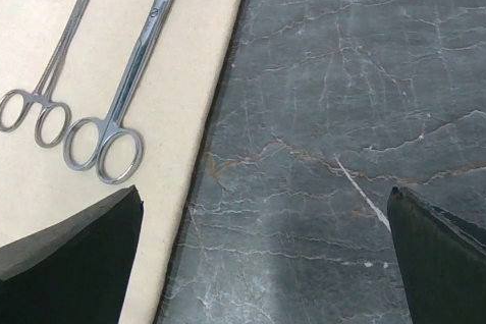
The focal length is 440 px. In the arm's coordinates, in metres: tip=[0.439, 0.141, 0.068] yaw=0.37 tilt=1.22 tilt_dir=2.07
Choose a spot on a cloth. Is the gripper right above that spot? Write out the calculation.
Cloth: at (179, 53)
Where the gripper would land: (303, 220)
Error right in the image ≈ -0.067 m
Error up in the image ≈ 0.095 m
Image right, in the arm's axes = (cos(yaw), sin(yaw)) = (cos(0.37), sin(0.37)) = (0.932, 0.362)
Image up, in the arm's axes = (-sin(yaw), cos(yaw)) = (-0.362, 0.932)
Move = error right × image right + error up × image up = -0.067 × (0.932, 0.362) + 0.095 × (-0.362, 0.932) = (-0.097, 0.064) m
Target = tip + move = (0.439, 0.141) + (-0.097, 0.064) = (0.342, 0.205) m
Length of the move = √((-0.097)² + 0.064²) = 0.116 m
Lined up (within 0.02 m)? 0.116 ≥ 0.02, so no
